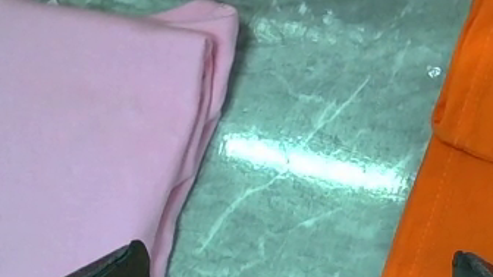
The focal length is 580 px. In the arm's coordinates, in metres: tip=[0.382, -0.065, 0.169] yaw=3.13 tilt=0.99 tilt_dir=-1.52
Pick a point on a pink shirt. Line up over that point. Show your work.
Pink shirt: pixel (31, 135)
Where the gripper would land: (342, 258)
Error right in the image: about -0.167 m
Error up in the image: about 0.064 m
Image right, in the arm's axes = (cos(yaw), sin(yaw)) = (cos(3.13), sin(3.13)) = (-1.000, 0.012)
Image up, in the arm's axes = (-sin(yaw), cos(yaw)) = (-0.012, -1.000)
Move = error right * image right + error up * image up = -0.167 * (-1.000, 0.012) + 0.064 * (-0.012, -1.000) = (0.166, -0.066) m
Target = tip + move = (0.382, -0.065) + (0.166, -0.066) = (0.548, -0.131) m
Length of the move = sqrt(0.166^2 + (-0.066)^2) = 0.179 m
Lined up before moving (within 0.02 m)? 0.179 >= 0.02, so no
